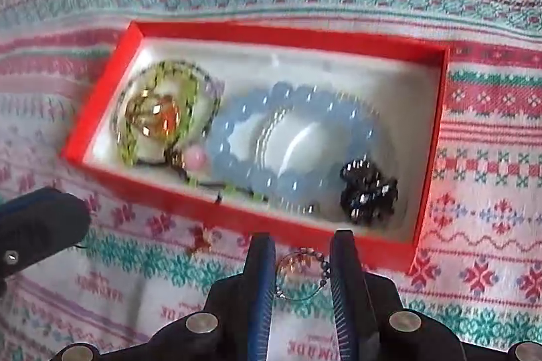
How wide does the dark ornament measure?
2.2cm
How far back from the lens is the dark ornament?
15.7cm
